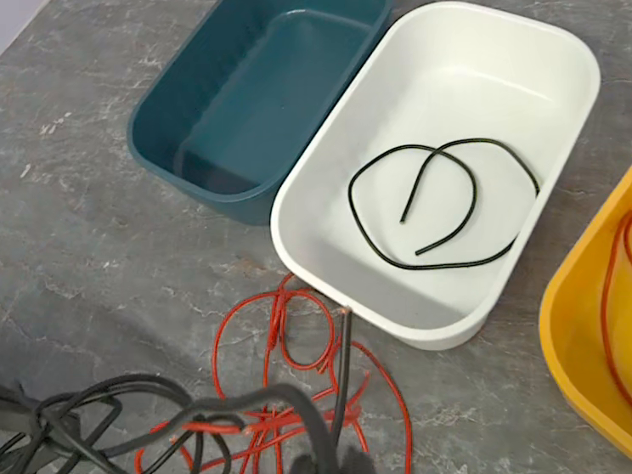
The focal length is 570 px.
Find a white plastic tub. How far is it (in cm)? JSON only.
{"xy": [473, 71], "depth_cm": 48.9}
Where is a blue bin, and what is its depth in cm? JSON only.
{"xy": [229, 114], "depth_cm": 54.3}
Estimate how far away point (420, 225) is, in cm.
43.6
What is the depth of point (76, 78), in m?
0.638
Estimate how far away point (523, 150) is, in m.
0.445
